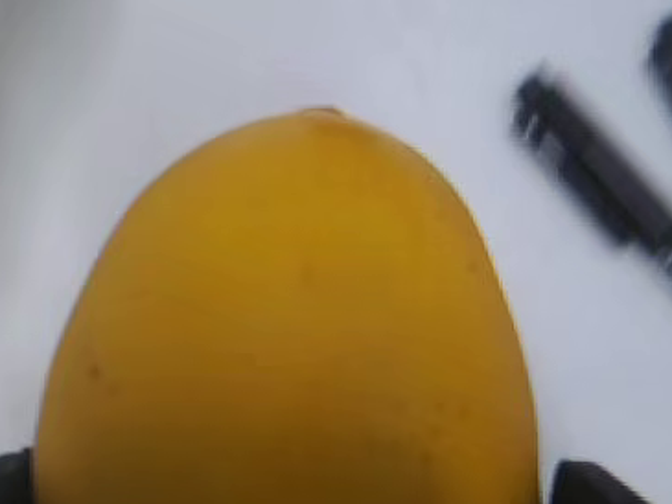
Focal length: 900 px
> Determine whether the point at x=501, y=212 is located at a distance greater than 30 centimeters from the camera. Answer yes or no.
No
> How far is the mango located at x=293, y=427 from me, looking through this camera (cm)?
8.8 centimeters
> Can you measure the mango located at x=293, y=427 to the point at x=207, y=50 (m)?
0.124 meters
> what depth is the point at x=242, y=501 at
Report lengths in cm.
8.8 centimeters
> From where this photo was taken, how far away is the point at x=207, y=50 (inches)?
7.6 inches
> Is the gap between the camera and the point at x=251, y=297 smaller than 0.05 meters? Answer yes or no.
No
